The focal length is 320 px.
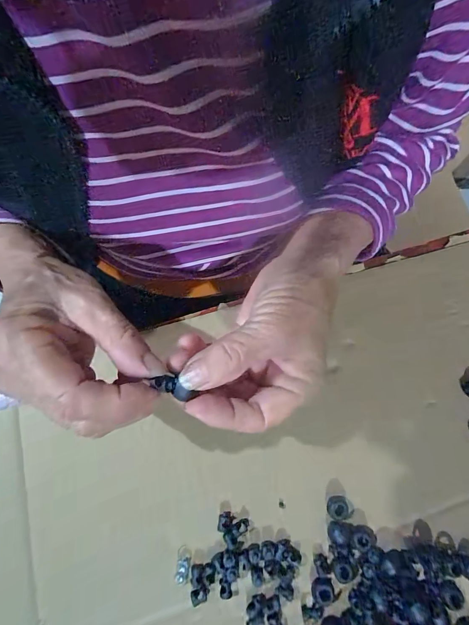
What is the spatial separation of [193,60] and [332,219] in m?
0.125

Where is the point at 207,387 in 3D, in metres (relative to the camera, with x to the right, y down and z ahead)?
(-0.013, 0.038, 0.162)

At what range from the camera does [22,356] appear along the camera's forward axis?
0.465 feet

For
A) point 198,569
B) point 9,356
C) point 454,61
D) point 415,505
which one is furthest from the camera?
point 415,505

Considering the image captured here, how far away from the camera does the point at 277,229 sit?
25.1 cm

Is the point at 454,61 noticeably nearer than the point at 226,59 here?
No

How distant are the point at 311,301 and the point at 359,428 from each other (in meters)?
0.154

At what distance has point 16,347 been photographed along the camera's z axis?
0.143 m

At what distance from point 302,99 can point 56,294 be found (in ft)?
0.543

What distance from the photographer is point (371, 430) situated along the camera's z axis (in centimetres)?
26.8

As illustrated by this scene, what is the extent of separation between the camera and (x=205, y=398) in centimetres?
16.7

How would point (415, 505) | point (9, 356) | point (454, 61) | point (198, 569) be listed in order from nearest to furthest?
point (9, 356)
point (454, 61)
point (198, 569)
point (415, 505)

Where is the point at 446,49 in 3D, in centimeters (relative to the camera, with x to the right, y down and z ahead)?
(11.6, -14.3, 17.4)

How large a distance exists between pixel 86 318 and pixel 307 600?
0.246m

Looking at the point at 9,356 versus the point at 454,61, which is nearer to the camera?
the point at 9,356

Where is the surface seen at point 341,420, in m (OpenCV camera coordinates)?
(0.092, 0.093, 0.273)

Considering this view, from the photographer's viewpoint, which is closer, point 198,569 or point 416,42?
point 416,42

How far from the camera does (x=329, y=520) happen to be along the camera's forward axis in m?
0.238

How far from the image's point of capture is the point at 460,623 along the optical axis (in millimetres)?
216

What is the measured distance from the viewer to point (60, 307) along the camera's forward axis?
6.54 inches

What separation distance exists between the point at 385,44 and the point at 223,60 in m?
0.078

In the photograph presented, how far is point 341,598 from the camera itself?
0.739 feet

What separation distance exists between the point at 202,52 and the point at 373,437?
28.5 cm
